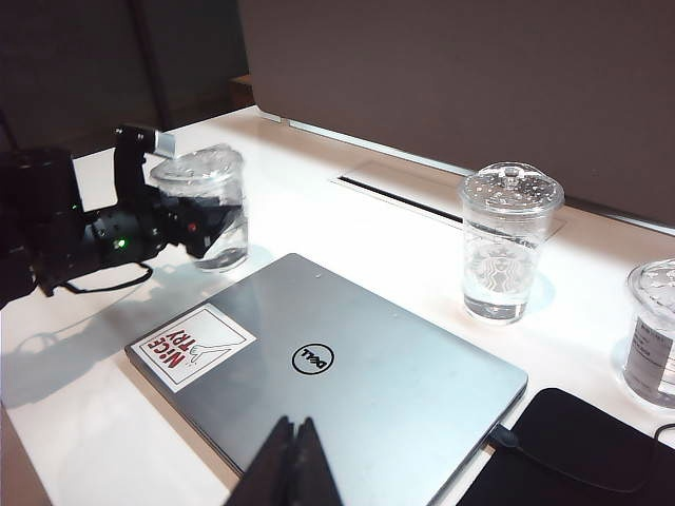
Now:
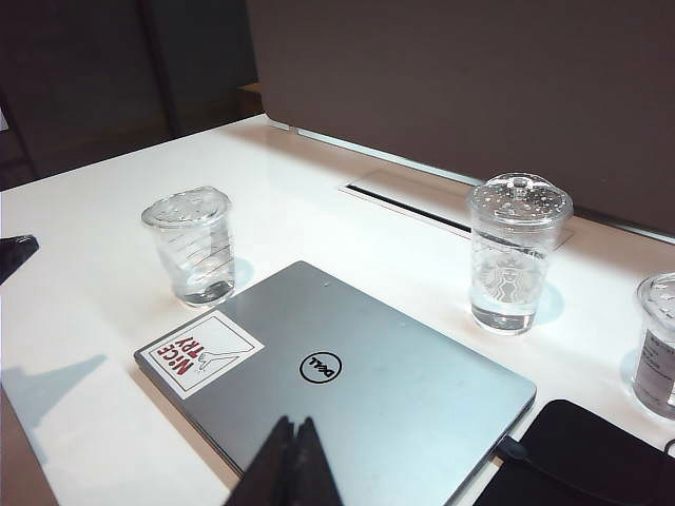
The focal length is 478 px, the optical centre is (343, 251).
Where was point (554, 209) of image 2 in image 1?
[545, 198]
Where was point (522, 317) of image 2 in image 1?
[514, 307]
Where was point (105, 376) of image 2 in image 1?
[96, 370]
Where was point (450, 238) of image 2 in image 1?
[442, 229]
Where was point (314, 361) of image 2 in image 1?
[306, 352]
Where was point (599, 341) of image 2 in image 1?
[590, 329]
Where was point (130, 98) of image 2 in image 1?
[120, 91]
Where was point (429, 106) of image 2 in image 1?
[421, 97]
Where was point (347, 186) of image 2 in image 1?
[339, 177]
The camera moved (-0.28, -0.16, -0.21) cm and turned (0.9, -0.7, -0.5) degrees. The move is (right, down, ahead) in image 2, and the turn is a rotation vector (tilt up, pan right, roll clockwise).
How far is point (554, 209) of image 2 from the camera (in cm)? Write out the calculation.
Match in image 1: (545, 198)
Lens distortion: small
Corrected for the turn = (545, 198) rotated by (-0.9, 0.7, 0.5) degrees = (552, 207)
Disparity in x = 552 − 554 = -2 px, too small to triangulate
Estimated depth ≈ 43.6 cm
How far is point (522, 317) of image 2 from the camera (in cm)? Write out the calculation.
Match in image 1: (514, 307)
Lens distortion: small
Corrected for the turn = (514, 307) rotated by (-0.9, 0.7, 0.5) degrees = (520, 316)
Disparity in x = 520 − 522 = -2 px, too small to triangulate
Estimated depth ≈ 49.7 cm
